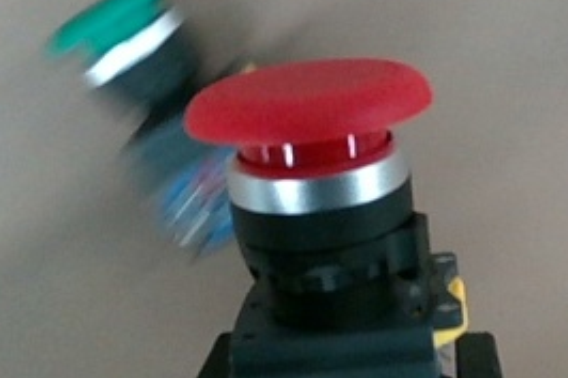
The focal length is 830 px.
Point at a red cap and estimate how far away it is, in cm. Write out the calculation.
Location: (310, 118)
Endpoints: (186, 124), (416, 113)
Size in pixels = √((416 - 186)² + (124 - 113)²) = 230 px
Actual size ≈ 3.9 cm
Depth = focal length · actual size / size in pixels = 830 · 3.9 / 230 = 14.1 cm
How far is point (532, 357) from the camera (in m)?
0.31
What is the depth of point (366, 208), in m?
0.14
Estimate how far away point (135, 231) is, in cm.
28.7
